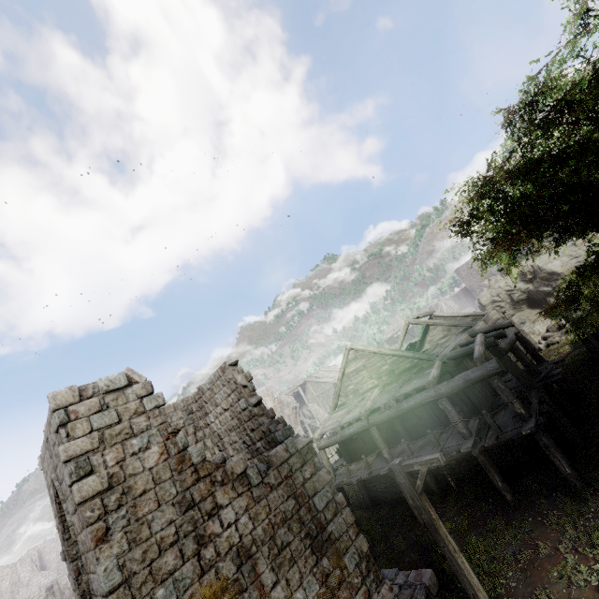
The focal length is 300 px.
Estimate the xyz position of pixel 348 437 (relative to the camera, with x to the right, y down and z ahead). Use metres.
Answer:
(2.76, 7.75, 16.81)

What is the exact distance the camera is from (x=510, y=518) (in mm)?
11062

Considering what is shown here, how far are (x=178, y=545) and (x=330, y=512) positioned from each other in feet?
14.5

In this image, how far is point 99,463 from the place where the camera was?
6.52 metres

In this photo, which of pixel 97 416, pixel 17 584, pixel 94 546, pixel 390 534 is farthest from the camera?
pixel 17 584

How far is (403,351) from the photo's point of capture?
16.7 m

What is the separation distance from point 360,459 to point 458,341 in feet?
30.7

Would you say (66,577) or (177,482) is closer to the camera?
(177,482)

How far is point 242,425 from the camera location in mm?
11750

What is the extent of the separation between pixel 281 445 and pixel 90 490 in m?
4.85

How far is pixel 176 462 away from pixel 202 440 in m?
6.48

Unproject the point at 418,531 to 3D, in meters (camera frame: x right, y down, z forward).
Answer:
(5.47, 10.62, 13.73)

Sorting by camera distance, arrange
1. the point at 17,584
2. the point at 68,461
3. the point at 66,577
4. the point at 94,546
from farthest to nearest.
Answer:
the point at 17,584, the point at 66,577, the point at 68,461, the point at 94,546

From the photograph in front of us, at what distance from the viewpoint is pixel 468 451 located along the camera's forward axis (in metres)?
12.5

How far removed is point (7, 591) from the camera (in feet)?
157

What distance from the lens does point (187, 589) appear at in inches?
244

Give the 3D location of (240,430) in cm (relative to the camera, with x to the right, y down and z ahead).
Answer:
(-237, 520, 1193)

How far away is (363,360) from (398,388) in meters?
3.15

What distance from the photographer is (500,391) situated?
1169cm

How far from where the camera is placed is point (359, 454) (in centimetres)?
1888

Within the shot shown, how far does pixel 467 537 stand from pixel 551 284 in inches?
1035

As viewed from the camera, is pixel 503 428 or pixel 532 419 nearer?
pixel 532 419

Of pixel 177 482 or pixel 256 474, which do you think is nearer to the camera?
pixel 177 482
